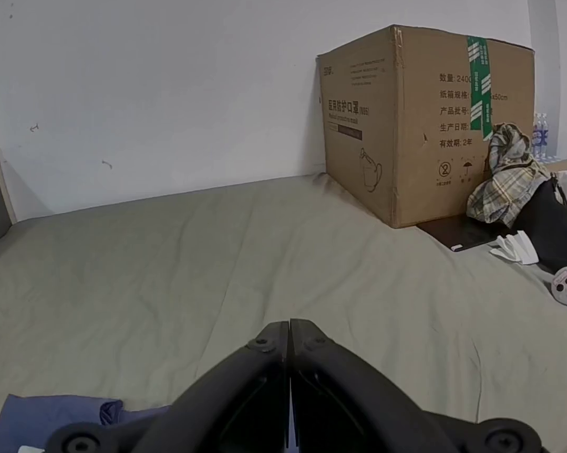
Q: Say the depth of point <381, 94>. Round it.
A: 0.66 metres
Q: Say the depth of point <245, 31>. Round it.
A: 0.98 metres
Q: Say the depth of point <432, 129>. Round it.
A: 0.63 metres
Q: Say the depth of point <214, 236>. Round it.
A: 0.77 metres
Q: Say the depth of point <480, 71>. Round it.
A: 0.59 metres
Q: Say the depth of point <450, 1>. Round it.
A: 1.02 metres
